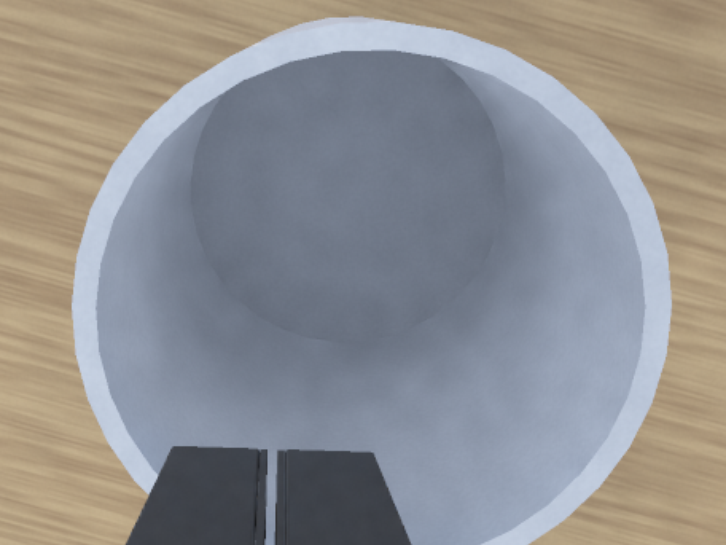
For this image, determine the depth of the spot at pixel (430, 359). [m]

The depth is 0.185 m.

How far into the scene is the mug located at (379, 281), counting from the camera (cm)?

Depth: 20.3 cm.

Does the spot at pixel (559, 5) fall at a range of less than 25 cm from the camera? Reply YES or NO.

YES.

